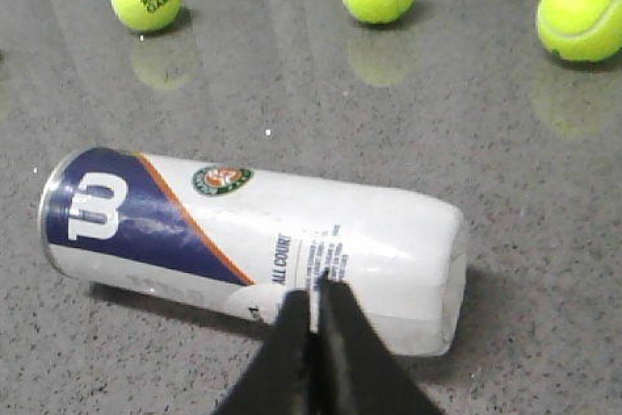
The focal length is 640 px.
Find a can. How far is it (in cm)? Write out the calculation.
Pixel: (213, 237)
Edge pixels: (44, 189), (463, 286)
Span in the image = √((463 − 44)² + (286 − 189)²) = 430 px
True span ≈ 21.4 cm
Depth = focal length × true span ÷ span in the image = 640 × 21.4 ÷ 430 = 31.9 cm
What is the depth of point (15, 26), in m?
0.724
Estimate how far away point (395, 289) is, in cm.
27.1
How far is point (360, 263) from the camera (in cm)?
27.5
